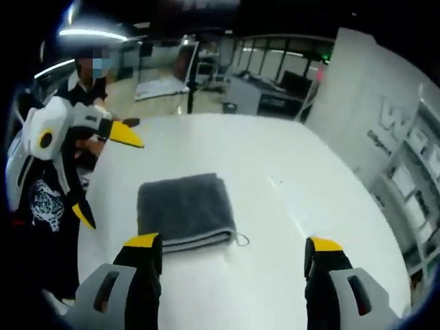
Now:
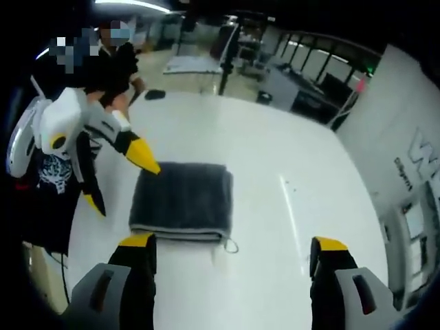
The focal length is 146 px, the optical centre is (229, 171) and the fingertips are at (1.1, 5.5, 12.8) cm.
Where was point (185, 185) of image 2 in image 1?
[183, 197]
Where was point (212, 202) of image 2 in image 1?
[212, 206]
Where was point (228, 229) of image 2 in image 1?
[233, 227]
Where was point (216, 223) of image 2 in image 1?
[222, 223]
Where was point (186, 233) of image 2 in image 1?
[196, 240]
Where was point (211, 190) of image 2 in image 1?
[208, 196]
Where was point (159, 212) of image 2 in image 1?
[166, 226]
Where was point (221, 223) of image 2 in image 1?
[226, 223]
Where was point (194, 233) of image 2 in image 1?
[204, 238]
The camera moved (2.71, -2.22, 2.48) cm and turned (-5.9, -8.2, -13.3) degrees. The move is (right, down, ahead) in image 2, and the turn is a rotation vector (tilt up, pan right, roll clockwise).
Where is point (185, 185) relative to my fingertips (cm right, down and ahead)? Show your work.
Match in image 1: (183, 197)
Lens distortion: small
With the camera's turn undone = (183, 197) rotated by (5.9, 8.2, 13.3) degrees = (202, 173)
Shift in x = 202 − 185 = 17 px
Pixels from centre = 202 − 229 = -27 px
Depth = (focal length × move right − pixels from centre × move ahead) ÷ shift = (146 × 2.71 − (-27) × 2.48) ÷ 17 = (395.66 − (-66.96)) ÷ 17 = 462.62 ÷ 17 = 27.2 cm
Right of the camera ≈ -8.5 cm
Down from the camera ≈ 2.8 cm
Offset = (right, down, depth) − fingertips = (-8.5, 2.8, 27.2) − (1.1, 5.5, 12.8) = (-9.6, -2.7, 14.4) cm
Between the fingers? no
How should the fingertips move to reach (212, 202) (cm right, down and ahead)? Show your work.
Match in image 1: (212, 206)
Lens distortion: small
With the camera's turn undone = (212, 206) rotated by (5.9, 8.2, 13.3) degrees = (227, 188)
Shift in x = 227 − 212 = 15 px
Pixels from centre = 227 − 229 = -2 px
Depth = (focal length × move right − pixels from centre × move ahead) ÷ shift = (146 × 2.71 − (-2) × 2.48) ÷ 15 = (395.66 − (-4.96)) ÷ 15 = 400.62 ÷ 15 = 26.7 cm
Right of the camera ≈ -3.2 cm
Down from the camera ≈ 5.8 cm
Offset = (right, down, depth) − fingertips = (-3.2, 5.8, 26.7) − (1.1, 5.5, 12.8) = (-4.3, 0.3, 13.9) cm
Between the fingers? no
